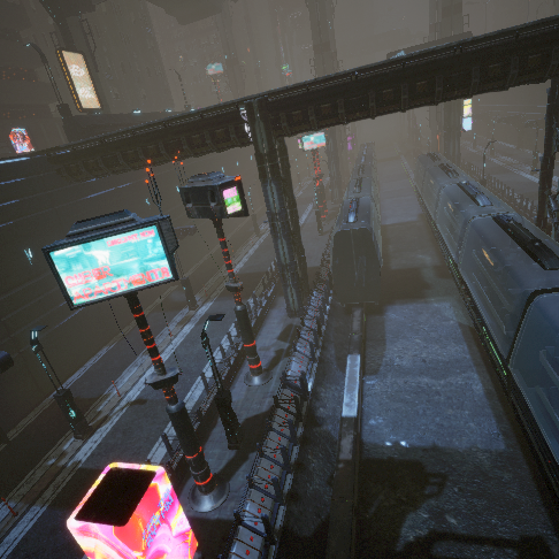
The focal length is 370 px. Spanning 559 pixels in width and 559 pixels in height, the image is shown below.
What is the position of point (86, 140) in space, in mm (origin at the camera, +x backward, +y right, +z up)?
(-20736, -10838, 7696)

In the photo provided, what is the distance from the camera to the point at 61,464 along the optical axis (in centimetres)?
1454

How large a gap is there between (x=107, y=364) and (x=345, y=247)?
15.8m

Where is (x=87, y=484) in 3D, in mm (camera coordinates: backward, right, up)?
(-13326, -7333, -7871)

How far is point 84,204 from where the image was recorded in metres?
23.5

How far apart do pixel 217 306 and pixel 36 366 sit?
38.1 feet

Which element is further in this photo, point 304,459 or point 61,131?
point 61,131

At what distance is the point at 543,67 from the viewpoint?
603 inches

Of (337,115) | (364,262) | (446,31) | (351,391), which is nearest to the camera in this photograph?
(351,391)

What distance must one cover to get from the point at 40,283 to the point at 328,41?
1891 inches

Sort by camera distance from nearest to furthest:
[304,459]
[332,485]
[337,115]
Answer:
[332,485], [304,459], [337,115]

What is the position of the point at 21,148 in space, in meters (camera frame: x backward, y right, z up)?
(-31.37, -22.14, 11.06)

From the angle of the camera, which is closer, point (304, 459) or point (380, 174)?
point (304, 459)

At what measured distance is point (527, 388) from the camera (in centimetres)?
1114

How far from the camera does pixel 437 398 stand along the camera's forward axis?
15.8 metres

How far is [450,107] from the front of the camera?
42358mm

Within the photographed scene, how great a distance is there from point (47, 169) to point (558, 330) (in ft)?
82.5

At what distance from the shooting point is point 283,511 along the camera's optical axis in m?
11.1

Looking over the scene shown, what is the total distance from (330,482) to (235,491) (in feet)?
11.2

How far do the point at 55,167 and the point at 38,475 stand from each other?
16.8 m

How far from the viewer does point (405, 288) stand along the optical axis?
25.9 meters

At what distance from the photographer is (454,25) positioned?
155 feet

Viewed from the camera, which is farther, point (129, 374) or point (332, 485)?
point (129, 374)
